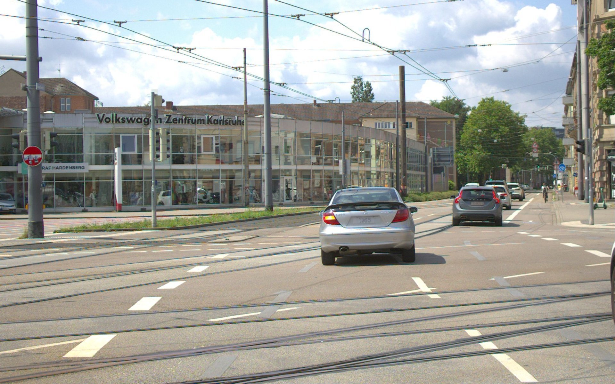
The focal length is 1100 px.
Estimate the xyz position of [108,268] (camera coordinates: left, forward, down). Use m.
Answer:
(3.57, 19.87, 1.43)

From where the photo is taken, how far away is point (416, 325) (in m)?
11.3

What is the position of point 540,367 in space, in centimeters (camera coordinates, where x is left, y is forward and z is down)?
(-182, 849, 138)

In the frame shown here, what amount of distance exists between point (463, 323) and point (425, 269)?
20.9 ft

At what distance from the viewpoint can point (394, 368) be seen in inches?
340

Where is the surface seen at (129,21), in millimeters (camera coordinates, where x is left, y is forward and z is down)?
(4423, 27537, -4148)

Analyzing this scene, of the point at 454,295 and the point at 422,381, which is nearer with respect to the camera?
the point at 422,381

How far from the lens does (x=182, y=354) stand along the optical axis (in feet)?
31.5

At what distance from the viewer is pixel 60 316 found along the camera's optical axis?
12.5 metres

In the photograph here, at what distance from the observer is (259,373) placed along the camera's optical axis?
8497mm

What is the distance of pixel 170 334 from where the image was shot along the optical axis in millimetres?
10694

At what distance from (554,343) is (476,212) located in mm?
29369

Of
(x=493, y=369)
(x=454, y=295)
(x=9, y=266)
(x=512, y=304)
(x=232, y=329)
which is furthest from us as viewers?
(x=9, y=266)

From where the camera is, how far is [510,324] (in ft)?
37.1

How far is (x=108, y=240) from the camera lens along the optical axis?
30242 millimetres

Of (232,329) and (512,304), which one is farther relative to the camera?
(512,304)

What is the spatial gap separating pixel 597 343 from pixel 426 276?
693 cm

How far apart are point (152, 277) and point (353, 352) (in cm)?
862

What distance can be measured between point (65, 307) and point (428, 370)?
618 centimetres

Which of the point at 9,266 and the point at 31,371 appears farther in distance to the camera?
the point at 9,266

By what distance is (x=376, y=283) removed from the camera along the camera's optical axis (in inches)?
620

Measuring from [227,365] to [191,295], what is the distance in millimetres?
5648

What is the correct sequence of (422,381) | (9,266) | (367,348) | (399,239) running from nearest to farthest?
(422,381), (367,348), (399,239), (9,266)
